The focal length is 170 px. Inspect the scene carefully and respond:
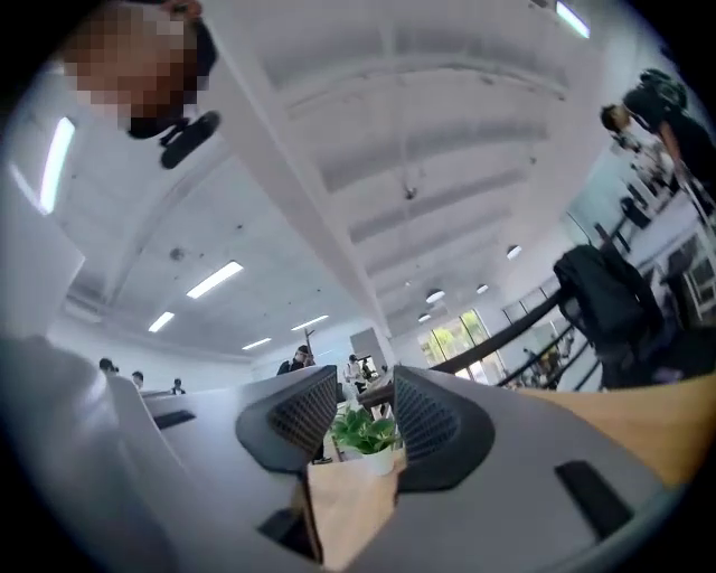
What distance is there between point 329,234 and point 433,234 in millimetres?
4099

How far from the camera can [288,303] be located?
16.804 feet

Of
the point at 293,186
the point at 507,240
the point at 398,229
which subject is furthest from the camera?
the point at 507,240

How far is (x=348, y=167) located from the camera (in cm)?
222.9

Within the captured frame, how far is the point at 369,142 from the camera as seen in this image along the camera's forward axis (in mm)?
1982

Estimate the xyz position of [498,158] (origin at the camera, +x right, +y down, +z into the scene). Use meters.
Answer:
(3.254, -2.978, 2.738)

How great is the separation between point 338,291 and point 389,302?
2.067 m

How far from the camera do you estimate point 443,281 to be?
628.6 centimetres

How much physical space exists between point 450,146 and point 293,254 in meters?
3.670

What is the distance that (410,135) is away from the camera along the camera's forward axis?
2015 millimetres

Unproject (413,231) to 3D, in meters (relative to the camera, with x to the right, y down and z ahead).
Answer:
(1.359, -1.370, 4.107)

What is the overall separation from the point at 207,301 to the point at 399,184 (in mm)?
5320

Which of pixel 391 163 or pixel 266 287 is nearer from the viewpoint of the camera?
pixel 391 163

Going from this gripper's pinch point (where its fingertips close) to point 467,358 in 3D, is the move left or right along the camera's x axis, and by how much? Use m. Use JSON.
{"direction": "right", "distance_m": 0.510}

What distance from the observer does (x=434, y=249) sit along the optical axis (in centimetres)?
485.4

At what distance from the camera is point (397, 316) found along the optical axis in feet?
22.550

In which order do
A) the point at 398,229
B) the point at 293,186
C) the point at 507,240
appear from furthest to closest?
the point at 507,240 > the point at 398,229 > the point at 293,186

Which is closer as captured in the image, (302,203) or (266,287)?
(302,203)

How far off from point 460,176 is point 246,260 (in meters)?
4.888

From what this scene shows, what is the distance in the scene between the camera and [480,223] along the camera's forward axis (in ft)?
15.173

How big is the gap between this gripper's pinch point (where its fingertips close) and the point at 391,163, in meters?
2.964

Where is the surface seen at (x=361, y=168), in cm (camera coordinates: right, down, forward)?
(2.4, -178.9, 229.9)

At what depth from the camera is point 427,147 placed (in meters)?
2.200

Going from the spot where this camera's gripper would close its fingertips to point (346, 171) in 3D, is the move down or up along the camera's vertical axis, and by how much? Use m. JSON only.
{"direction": "up", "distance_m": 1.767}

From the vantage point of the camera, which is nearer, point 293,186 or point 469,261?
point 293,186

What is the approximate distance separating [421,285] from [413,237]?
2398mm

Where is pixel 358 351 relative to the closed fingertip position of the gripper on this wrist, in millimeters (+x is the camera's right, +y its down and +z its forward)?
(-53, 2263, 5445)
